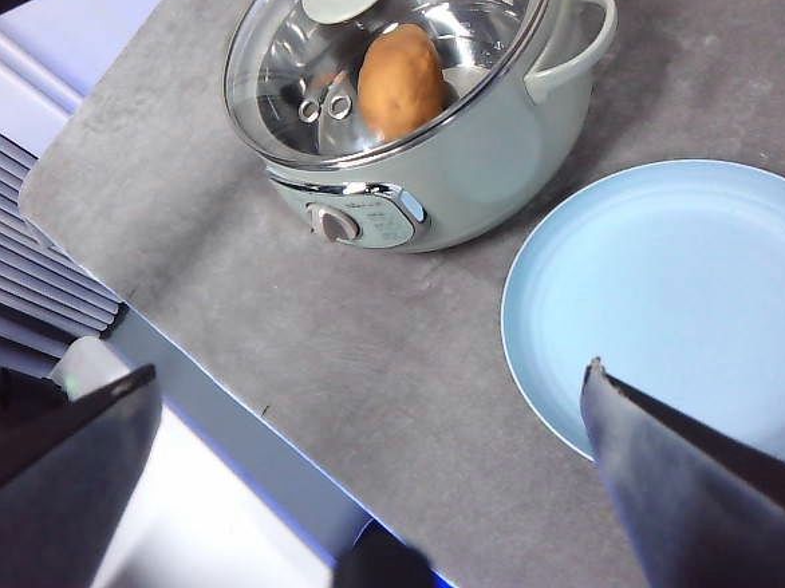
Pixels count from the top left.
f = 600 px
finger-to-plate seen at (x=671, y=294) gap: 0.30 metres
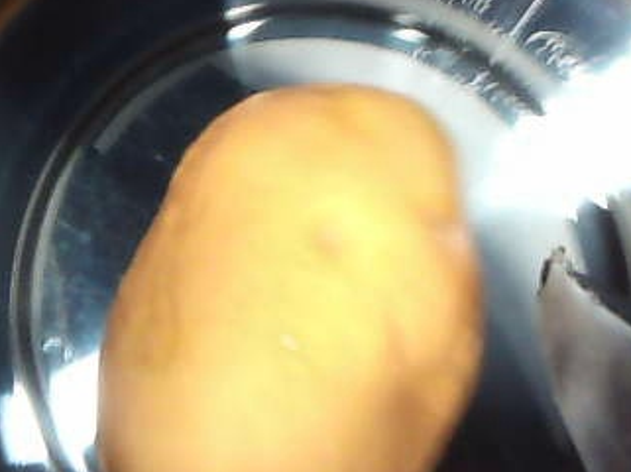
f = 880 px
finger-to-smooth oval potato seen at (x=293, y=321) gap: 0.01 metres
